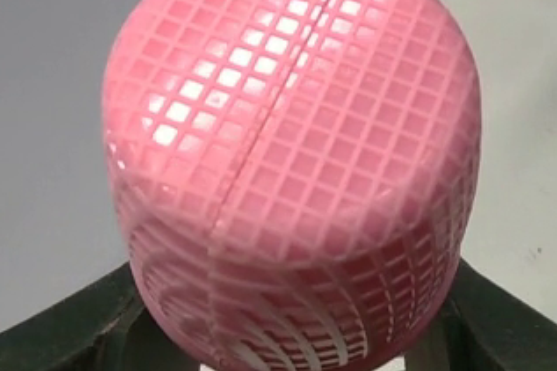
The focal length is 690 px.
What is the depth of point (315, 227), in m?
0.071
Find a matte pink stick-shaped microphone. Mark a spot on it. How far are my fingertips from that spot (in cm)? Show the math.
Where the fingertips would meet: pixel (307, 230), depth: about 14.9 cm
Matte pink stick-shaped microphone: pixel (290, 92), depth: about 7.7 cm
Forward = object depth - fingertip depth = 7.7 - 14.9 = -7.2 cm
Right of the fingertips: about 0.1 cm
Down from the fingertips: about -2.4 cm
Total distance = sqrt(forward^2 + right^2 + down^2) = sqrt((-7.2)^2 + 0.1^2 + (-2.4)^2) = 7.6 cm
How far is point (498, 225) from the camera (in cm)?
67.3
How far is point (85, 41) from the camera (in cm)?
62.5
